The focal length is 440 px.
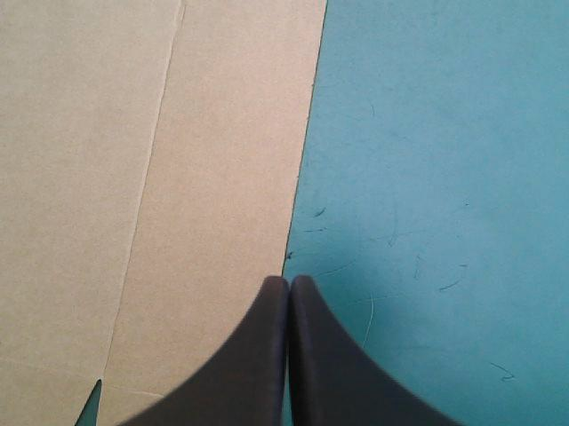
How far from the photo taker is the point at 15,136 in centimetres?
30.0

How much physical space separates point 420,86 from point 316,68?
67 millimetres

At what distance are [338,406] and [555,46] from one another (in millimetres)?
285

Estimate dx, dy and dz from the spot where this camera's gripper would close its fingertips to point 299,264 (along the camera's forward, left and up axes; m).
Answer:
(0.146, -0.008, -0.012)

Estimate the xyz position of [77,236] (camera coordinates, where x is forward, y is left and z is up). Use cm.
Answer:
(28.5, 13.2, -2.8)

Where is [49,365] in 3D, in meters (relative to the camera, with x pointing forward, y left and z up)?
(0.275, 0.145, -0.107)

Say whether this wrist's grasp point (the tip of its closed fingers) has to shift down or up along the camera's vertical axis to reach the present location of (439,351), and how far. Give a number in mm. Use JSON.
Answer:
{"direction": "down", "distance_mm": 59}

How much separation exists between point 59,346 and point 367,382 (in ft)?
0.87

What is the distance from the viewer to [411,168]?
269 millimetres

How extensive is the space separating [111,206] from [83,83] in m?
0.09

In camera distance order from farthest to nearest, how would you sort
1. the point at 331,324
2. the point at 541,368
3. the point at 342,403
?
the point at 541,368, the point at 331,324, the point at 342,403

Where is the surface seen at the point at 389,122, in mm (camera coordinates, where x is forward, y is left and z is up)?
(274, -66, 44)

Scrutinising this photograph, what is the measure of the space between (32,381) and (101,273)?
78mm

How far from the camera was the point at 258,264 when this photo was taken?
27.0 centimetres

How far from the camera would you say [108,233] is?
0.28 metres

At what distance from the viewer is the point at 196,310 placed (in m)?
0.27

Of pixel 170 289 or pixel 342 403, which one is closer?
pixel 342 403

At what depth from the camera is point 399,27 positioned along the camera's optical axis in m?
0.28

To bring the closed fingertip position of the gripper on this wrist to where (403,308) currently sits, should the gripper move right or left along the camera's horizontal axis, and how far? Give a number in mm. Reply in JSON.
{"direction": "right", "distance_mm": 69}

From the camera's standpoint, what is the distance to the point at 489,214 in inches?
10.24

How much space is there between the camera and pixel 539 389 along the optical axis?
0.24 m

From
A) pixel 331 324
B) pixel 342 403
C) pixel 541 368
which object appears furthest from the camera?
pixel 541 368

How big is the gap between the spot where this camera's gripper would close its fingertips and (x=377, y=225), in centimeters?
15.5

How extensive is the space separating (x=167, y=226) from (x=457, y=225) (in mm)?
177

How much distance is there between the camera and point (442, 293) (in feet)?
0.84

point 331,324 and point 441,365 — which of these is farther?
point 441,365

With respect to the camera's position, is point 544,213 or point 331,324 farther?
point 544,213
